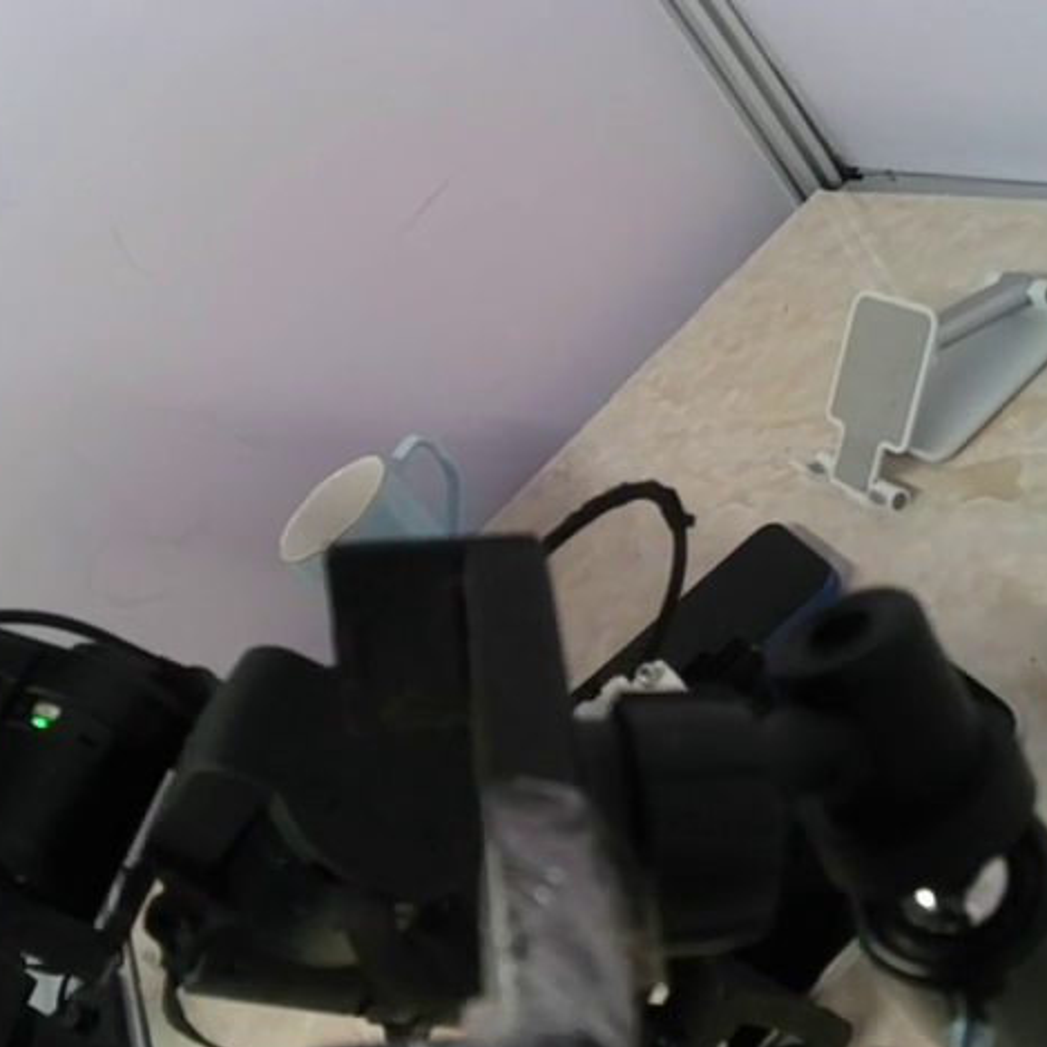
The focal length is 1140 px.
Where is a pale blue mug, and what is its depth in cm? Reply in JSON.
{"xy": [364, 501], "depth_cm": 67.0}
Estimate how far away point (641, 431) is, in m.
0.718
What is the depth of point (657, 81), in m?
0.777
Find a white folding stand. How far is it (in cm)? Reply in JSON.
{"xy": [896, 369], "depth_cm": 50.3}
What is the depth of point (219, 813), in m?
0.239
